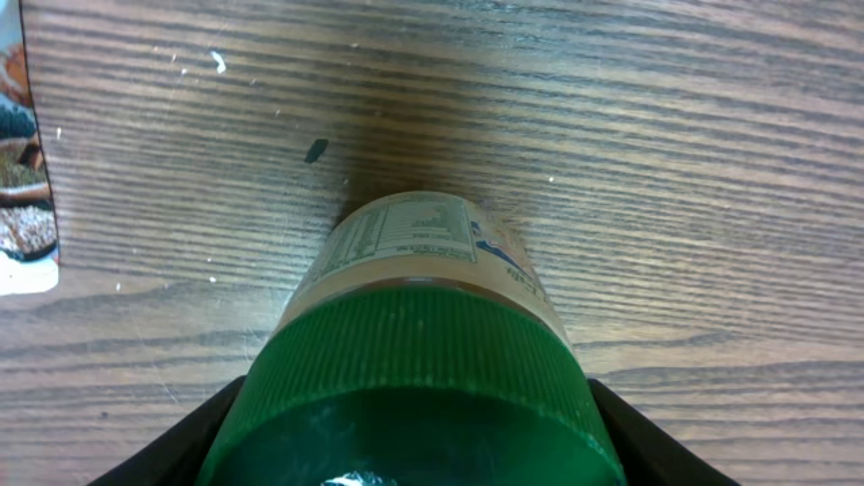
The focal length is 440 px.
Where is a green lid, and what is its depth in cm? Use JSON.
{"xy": [415, 386], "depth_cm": 5.9}
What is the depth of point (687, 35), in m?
0.113
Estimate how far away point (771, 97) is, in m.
0.118
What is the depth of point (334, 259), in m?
0.097
